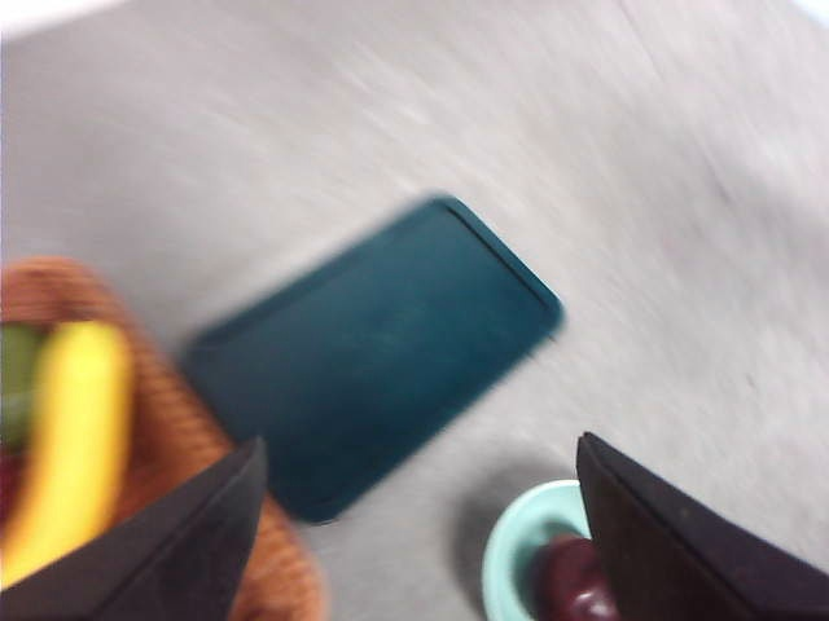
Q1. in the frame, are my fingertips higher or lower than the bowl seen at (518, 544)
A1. Higher.

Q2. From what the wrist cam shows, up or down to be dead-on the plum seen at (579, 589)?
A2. Down.

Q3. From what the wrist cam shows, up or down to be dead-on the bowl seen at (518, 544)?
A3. Down.

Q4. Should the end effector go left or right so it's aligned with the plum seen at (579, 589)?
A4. Right.

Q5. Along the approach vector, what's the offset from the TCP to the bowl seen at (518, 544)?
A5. 21.1 centimeters.

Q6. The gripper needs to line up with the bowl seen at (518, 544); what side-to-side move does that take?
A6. 6.2 centimeters to the right.

